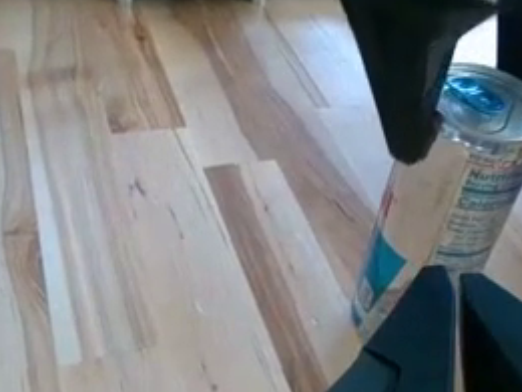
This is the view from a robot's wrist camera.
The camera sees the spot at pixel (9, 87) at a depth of 43.9cm.
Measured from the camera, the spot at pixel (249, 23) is 53.8cm away.
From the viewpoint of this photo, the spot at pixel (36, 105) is 42.9cm away.
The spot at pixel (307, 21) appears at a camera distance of 55.5cm.
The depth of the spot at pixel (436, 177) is 24.2cm.
